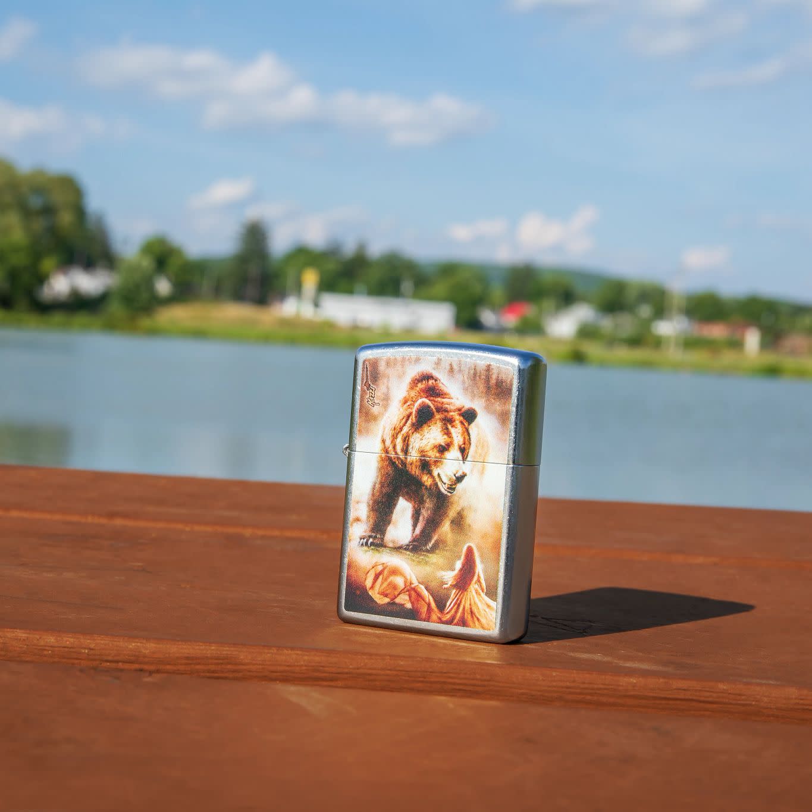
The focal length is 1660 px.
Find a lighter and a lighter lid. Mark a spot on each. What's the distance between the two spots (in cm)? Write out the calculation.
Lighter: at (441, 488), depth ~ 32.3 cm
Lighter lid: at (463, 383), depth ~ 32.2 cm
Gap across the image ~ 2.1 cm
Depth gap = 32.3 - 32.2 = 0.1 cm
Straight-line distance = sqrt(gap across the image**2 + depth gap**2) = sqrt(2.1**2 + 0.1**2) = 2.1 cm
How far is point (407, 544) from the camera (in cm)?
32.5
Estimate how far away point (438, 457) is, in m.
0.323
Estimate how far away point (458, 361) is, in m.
0.322
